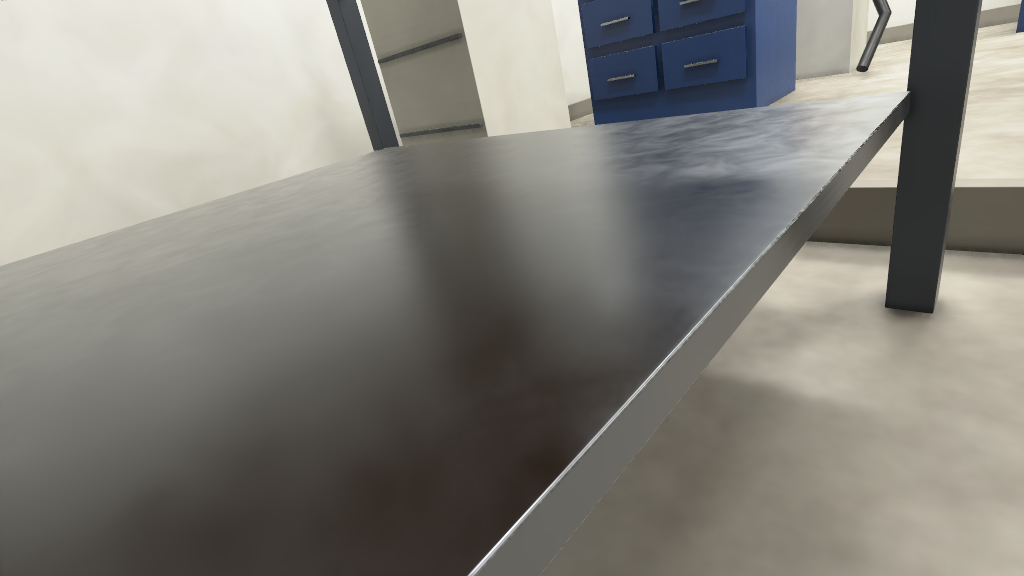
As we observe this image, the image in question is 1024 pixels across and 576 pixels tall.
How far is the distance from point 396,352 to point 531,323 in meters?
0.083

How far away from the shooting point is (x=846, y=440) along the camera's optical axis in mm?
575

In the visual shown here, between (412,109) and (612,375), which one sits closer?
(612,375)

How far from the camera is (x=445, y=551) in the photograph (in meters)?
0.162

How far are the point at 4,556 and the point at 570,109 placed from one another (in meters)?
4.042

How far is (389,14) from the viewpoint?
188.8 cm

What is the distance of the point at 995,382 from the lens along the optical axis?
1.988ft

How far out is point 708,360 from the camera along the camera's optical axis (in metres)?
0.268

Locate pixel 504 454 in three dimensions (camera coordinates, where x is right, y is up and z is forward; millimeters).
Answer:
(-3, -67, 198)

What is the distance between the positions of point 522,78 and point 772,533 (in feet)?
5.822

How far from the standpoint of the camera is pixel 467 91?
5.870ft

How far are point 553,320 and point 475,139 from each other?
1.016m

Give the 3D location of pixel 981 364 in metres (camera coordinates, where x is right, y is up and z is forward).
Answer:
(0.606, -0.099, 0.638)

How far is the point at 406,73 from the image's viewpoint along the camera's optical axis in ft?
6.457

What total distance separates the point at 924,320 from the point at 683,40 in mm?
2333

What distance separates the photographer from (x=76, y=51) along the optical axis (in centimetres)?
192.2

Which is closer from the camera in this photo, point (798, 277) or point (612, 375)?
point (612, 375)

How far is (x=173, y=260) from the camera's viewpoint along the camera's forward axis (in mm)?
674

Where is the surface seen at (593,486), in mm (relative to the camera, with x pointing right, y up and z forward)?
(33, -79, 198)

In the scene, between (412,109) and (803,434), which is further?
(412,109)

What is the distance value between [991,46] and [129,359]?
167.22 inches

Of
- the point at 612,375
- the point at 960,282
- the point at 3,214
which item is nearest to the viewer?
the point at 612,375

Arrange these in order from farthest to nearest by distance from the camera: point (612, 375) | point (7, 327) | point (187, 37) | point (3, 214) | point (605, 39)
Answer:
point (605, 39)
point (187, 37)
point (3, 214)
point (7, 327)
point (612, 375)
